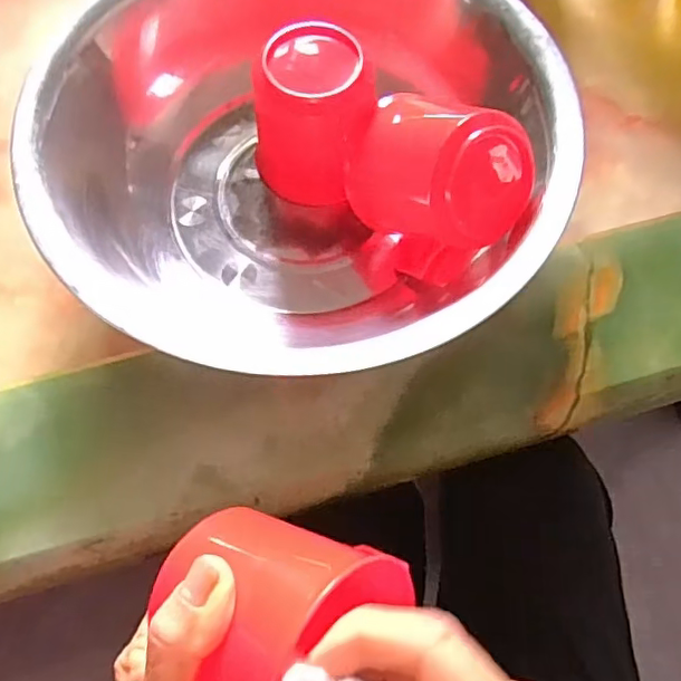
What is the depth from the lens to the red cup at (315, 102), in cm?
35.5
